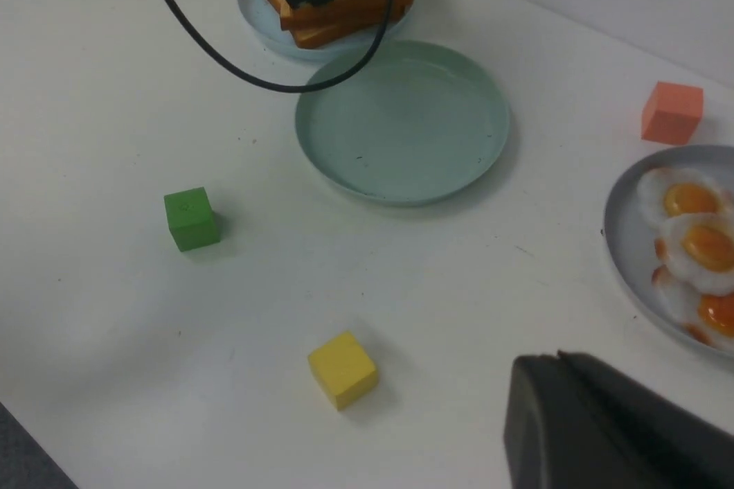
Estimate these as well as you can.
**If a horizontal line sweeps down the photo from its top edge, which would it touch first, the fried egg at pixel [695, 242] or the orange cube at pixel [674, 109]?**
The orange cube

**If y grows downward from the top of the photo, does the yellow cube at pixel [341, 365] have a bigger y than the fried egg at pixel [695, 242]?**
Yes

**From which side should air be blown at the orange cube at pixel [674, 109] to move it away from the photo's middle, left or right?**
Left

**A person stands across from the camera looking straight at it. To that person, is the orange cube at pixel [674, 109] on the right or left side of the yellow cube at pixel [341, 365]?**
Left

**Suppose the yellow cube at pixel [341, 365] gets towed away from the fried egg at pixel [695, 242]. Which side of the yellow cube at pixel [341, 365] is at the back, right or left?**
Right

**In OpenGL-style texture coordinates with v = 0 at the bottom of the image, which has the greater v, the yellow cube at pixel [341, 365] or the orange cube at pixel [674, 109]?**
The orange cube

